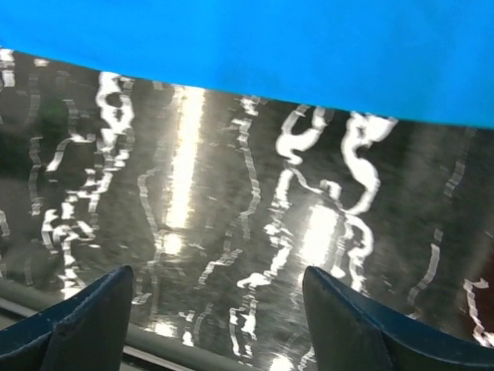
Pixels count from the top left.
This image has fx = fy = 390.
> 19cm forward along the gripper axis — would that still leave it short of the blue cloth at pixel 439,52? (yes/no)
no
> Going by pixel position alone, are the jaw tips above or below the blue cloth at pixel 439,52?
below
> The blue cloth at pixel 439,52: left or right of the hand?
right
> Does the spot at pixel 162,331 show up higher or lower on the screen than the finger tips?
lower
